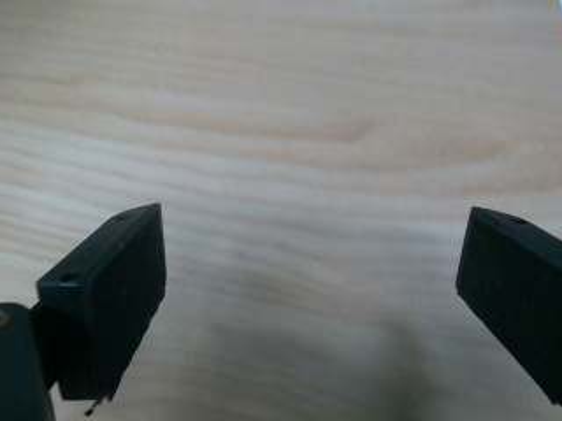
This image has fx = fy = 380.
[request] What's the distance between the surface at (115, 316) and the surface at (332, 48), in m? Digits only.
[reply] 0.161
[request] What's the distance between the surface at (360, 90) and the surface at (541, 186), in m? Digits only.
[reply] 0.081
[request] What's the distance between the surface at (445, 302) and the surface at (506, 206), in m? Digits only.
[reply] 0.047
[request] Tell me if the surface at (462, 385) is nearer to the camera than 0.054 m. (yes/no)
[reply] No
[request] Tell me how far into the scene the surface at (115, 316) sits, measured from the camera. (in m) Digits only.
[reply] 0.070
